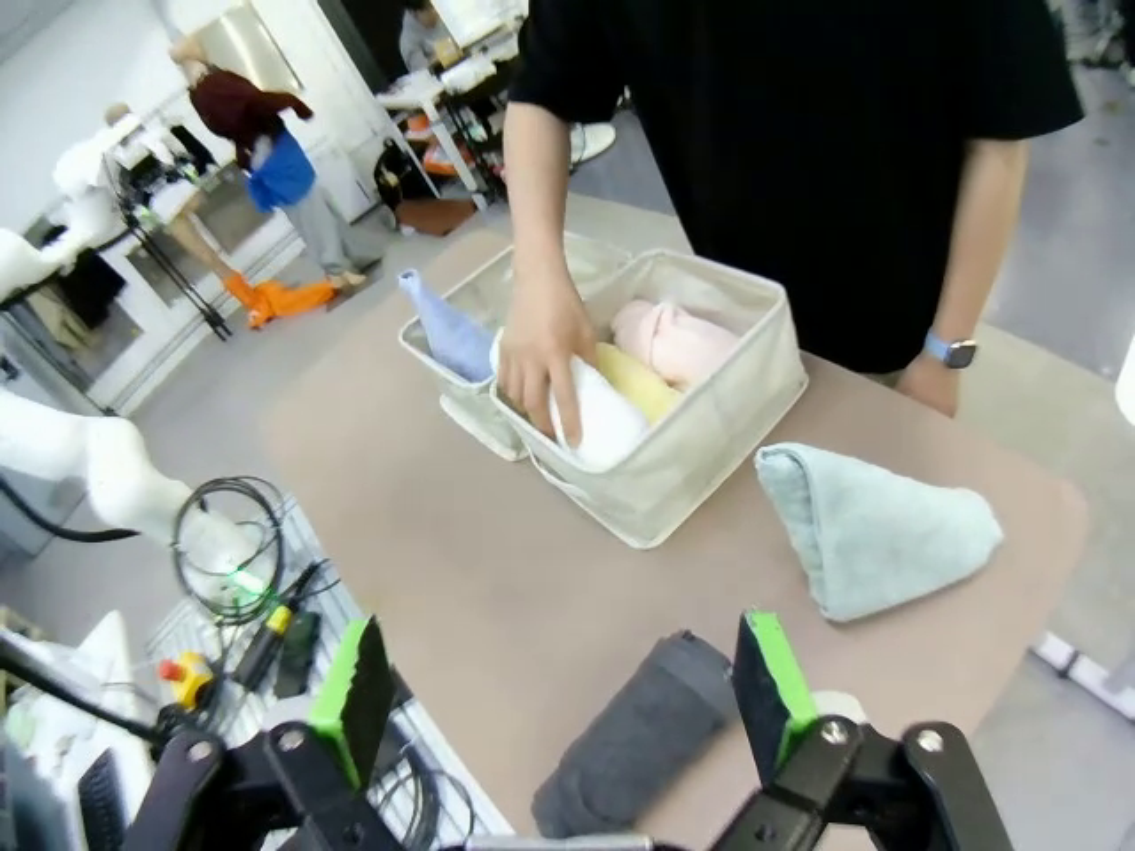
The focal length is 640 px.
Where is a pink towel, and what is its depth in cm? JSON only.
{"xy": [683, 346], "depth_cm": 70.4}
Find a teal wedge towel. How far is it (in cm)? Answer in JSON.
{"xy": [880, 539], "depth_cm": 45.7}
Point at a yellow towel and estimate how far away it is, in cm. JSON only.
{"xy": [628, 373], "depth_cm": 71.3}
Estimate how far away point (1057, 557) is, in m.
0.47
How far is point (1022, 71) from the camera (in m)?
0.38
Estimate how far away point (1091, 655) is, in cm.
101.8
